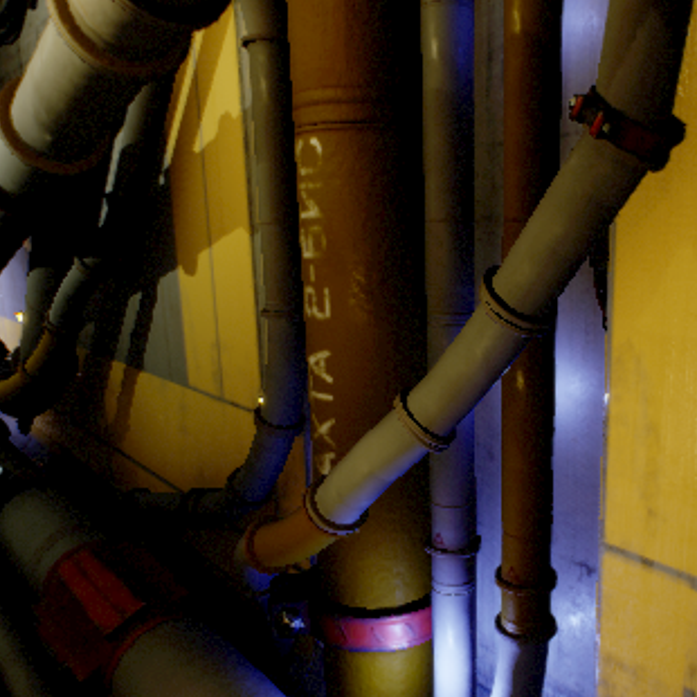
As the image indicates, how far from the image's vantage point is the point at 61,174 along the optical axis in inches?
194

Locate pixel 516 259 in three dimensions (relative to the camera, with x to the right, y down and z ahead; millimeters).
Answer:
(620, -316, 2568)

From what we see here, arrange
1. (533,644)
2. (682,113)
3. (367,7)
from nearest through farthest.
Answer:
(682,113) → (533,644) → (367,7)

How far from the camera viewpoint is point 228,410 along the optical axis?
582 cm

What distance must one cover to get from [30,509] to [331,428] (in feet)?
14.1

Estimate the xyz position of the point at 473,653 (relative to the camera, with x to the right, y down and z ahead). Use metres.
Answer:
(0.73, 1.75, 3.97)

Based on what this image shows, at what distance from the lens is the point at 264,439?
4.74 meters

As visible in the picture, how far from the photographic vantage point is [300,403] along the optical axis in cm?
466

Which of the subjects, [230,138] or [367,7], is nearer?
[367,7]

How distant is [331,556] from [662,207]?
9.03 ft

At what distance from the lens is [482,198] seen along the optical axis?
3852 mm

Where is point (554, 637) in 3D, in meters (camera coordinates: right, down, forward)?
(1.15, 1.60, 3.76)

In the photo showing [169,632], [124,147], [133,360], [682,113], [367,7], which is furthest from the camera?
[133,360]

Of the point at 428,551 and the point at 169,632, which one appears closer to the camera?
the point at 428,551

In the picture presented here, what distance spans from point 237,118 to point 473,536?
315 cm

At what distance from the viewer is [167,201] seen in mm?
6242

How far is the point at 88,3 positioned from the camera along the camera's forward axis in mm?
3476

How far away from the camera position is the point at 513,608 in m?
3.42

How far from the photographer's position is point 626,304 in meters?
2.65

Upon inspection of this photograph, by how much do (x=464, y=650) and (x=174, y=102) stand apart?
4.50 meters

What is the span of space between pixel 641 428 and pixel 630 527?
42 cm

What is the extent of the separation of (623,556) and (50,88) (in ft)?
12.3

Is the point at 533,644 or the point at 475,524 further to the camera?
the point at 475,524
